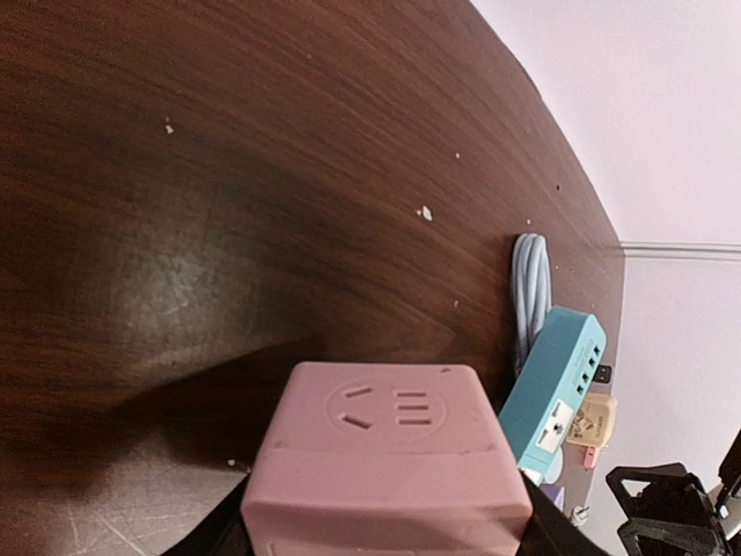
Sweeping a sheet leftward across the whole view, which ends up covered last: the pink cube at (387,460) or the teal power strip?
the pink cube
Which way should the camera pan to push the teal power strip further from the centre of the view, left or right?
left
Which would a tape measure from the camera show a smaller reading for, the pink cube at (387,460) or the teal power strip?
the pink cube
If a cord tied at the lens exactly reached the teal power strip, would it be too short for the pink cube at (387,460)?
no
